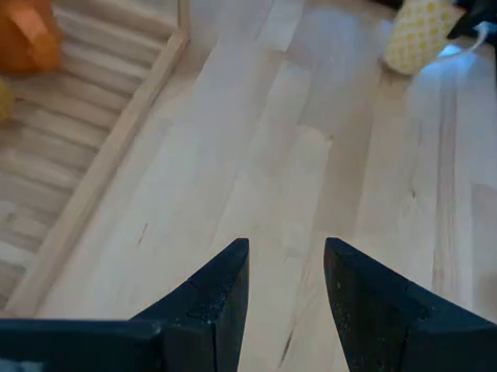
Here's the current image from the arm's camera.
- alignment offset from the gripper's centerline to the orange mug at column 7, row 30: left by 10.1 inches; up by 3.6 inches
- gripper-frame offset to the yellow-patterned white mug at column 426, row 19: right by 8.1 inches; up by 4.6 inches; forward by 14.9 inches
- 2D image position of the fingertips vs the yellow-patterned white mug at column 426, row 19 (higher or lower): lower
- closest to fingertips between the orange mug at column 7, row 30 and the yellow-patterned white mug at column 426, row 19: the orange mug
